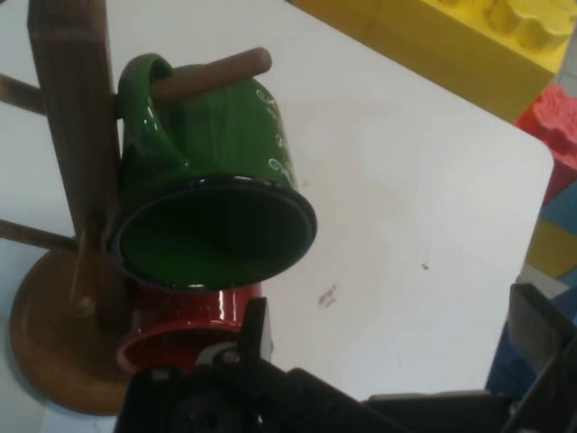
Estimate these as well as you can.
Input: Identify whichever of the spot at pixel (112, 409) and the spot at pixel (229, 184) lies farther from the camera.
Output: The spot at pixel (112, 409)
Input: The spot at pixel (457, 270) or the spot at pixel (142, 78), which one's closer?
Output: The spot at pixel (142, 78)
Input: Which is nearest the camera out of the spot at pixel (320, 304) and the spot at pixel (517, 87)?
Output: The spot at pixel (320, 304)
Input: Give me the range from the camera to the spot at pixel (554, 174).
Output: 40.8 in
Input: The spot at pixel (320, 304) is how far from the spot at pixel (142, 78)?
Output: 12.6 in
Input: how far apart the spot at pixel (554, 174) and the spot at pixel (229, 184)
Output: 38.7 in
